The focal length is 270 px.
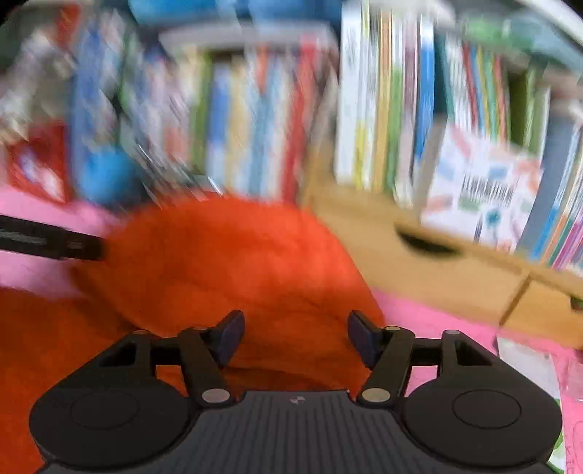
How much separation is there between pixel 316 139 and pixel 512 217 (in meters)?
0.201

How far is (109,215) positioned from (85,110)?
0.521 feet

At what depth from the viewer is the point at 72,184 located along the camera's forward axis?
304 millimetres

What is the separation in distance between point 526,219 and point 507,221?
2.6 cm

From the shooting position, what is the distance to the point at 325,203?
244mm

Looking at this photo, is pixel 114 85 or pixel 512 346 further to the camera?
pixel 114 85

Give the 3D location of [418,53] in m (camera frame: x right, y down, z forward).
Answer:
(0.128, -0.208, 0.213)

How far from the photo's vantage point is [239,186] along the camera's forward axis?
306mm

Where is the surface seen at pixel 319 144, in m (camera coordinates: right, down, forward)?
(0.021, -0.097, 0.238)

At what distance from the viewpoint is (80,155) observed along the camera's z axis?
0.937ft

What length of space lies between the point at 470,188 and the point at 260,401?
233 mm

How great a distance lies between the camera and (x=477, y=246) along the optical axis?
21.6cm

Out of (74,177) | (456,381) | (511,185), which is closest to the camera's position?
(456,381)

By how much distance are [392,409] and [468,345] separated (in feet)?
0.141

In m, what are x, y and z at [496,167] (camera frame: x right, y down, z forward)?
(0.175, -0.073, 0.185)

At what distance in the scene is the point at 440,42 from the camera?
199 millimetres

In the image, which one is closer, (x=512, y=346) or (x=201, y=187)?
(x=512, y=346)

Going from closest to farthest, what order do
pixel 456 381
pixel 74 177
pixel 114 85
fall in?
pixel 456 381, pixel 114 85, pixel 74 177

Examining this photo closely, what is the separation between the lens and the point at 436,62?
21.2cm

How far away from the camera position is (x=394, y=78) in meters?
0.233

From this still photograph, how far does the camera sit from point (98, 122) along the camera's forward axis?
0.264 m

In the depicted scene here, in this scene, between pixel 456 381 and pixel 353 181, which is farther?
pixel 353 181

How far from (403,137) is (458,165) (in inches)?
3.29
